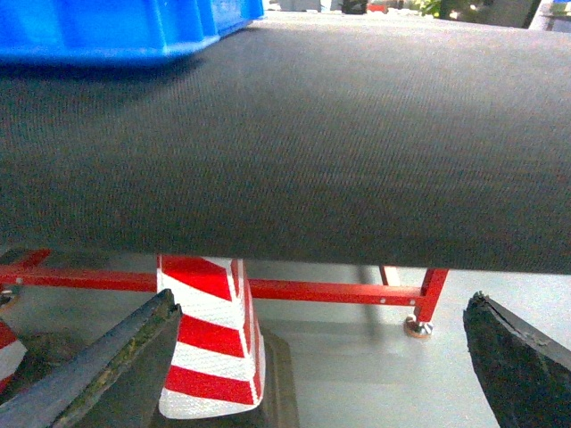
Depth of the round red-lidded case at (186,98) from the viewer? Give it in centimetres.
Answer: The camera can't see the round red-lidded case from here.
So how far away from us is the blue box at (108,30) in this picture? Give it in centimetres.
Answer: Approximately 14.5 centimeters
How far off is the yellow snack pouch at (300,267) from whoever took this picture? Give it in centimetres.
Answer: I can't answer that: there isn't a yellow snack pouch in the photo.
